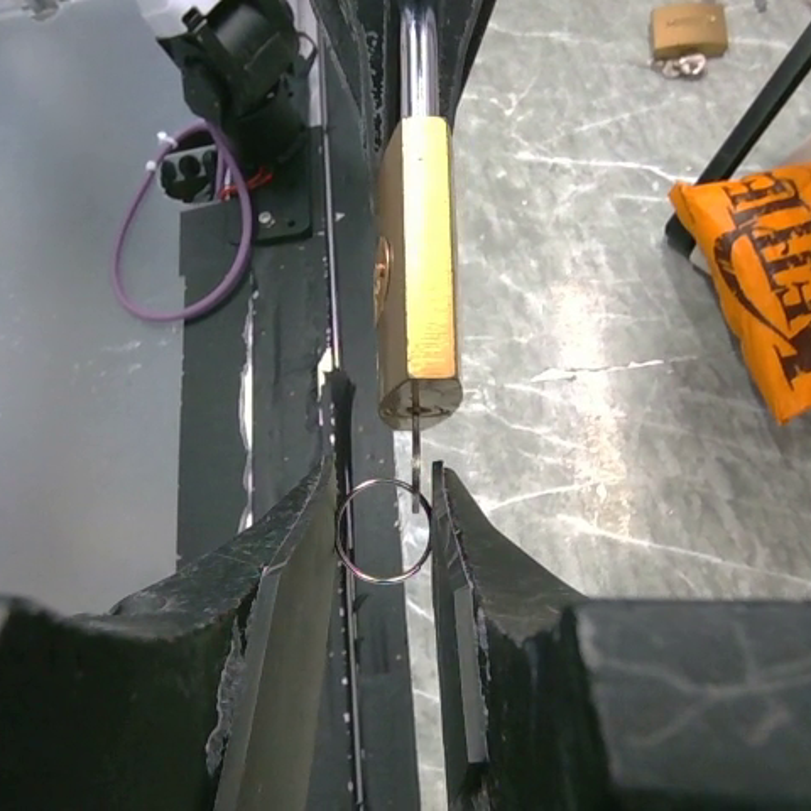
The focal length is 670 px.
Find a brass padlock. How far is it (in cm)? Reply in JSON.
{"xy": [418, 244], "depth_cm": 11.8}
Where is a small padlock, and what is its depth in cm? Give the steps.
Location: (685, 26)
Edge pixels: (651, 32), (725, 29)
Size in pixels = sqrt((725 - 651)**2 + (32 - 29)**2) = 74 px
Real size ~ 5.8 cm
Distance from the camera = focal length * real size / size in pixels = 670 * 5.8 / 74 = 52.5 cm
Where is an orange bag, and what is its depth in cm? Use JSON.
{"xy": [789, 237], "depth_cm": 39.8}
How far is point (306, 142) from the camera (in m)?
0.570
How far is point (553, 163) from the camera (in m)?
0.527
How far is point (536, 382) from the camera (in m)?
0.462
